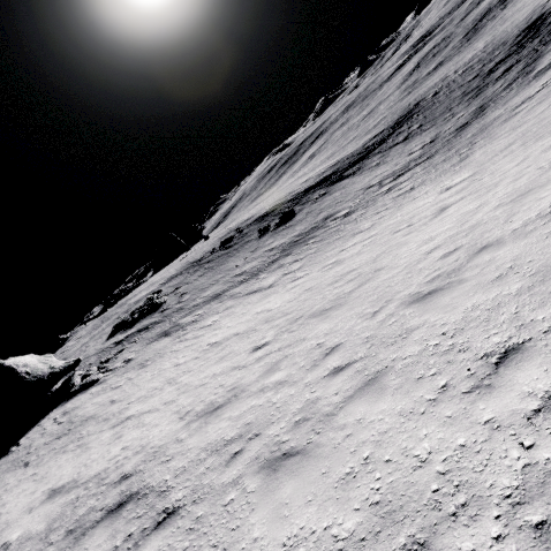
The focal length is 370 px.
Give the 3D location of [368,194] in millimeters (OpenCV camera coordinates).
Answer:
(7230, -6320, 27681)

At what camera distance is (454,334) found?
5.54m

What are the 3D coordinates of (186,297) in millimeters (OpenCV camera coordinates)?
(-6996, 1708, 30319)

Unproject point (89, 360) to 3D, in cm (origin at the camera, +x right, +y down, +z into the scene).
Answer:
(-1327, 601, 2821)

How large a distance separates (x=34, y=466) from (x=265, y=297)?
36.2 ft

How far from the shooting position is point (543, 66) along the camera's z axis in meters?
22.1

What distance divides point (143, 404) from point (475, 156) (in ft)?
62.1

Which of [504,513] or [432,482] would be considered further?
[432,482]

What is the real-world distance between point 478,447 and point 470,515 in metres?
0.68

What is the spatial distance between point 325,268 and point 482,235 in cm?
902

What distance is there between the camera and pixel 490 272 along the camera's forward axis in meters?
6.51

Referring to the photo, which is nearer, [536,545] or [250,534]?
[536,545]

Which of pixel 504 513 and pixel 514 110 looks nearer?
pixel 504 513

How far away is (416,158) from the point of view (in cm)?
2711

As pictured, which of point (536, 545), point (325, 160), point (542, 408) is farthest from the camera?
point (325, 160)

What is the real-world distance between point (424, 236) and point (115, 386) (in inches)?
624

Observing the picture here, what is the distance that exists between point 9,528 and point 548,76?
3125 centimetres

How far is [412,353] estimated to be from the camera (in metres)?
5.90

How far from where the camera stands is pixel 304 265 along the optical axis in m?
20.4

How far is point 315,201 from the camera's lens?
120 feet

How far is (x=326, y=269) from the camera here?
653 inches

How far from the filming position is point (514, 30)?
33.0 metres

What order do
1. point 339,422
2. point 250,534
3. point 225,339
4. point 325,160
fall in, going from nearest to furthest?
point 250,534
point 339,422
point 225,339
point 325,160
